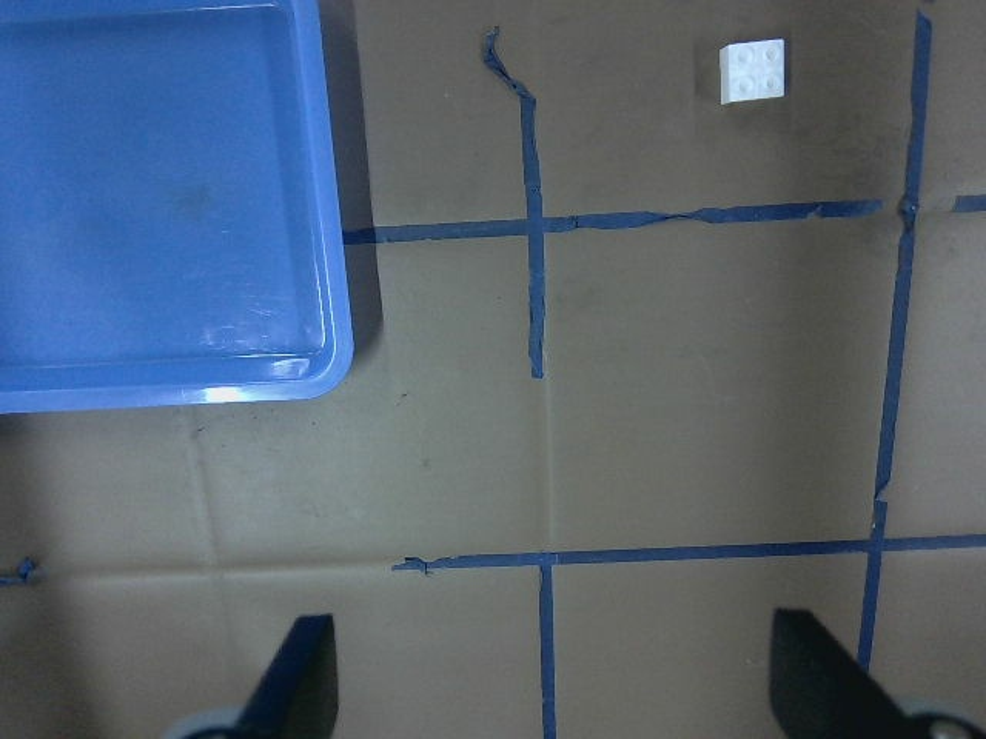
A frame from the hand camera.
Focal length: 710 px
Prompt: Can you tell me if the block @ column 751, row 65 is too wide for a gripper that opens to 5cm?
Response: No

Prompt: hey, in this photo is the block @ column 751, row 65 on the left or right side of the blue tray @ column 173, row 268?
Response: Right

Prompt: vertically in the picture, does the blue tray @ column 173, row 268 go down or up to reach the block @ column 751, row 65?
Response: Up

